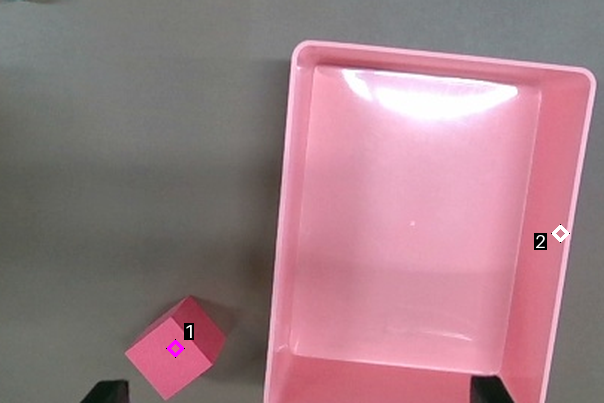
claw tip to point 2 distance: 37.6 centimeters
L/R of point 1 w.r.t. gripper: left
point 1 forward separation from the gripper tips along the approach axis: 35.9 centimeters
